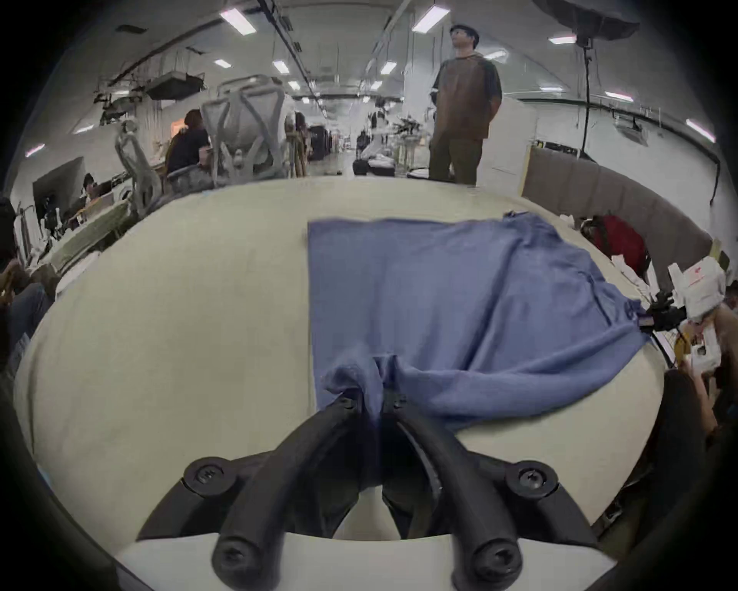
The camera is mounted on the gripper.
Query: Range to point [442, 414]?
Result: approx. 0.120 metres
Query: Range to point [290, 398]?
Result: approx. 0.134 metres
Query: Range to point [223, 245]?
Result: approx. 0.306 metres
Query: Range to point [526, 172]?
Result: approx. 0.951 metres
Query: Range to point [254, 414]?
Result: approx. 0.120 metres
